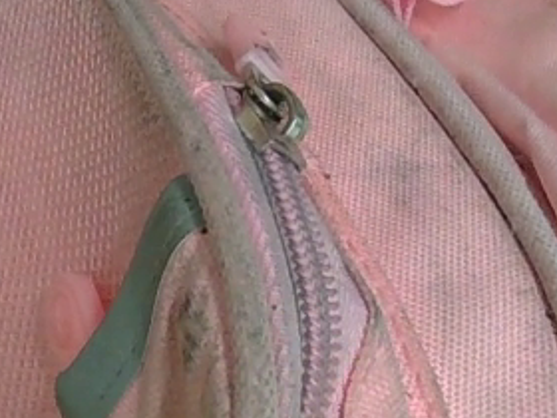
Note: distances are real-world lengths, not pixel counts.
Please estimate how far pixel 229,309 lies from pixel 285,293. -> Around 0.3 in.
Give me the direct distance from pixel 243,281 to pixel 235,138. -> Around 1.0 in.
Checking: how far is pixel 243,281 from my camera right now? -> Around 3.7 in.
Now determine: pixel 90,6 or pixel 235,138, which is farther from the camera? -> Pixel 90,6.
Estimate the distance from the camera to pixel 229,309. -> Around 3.6 in.
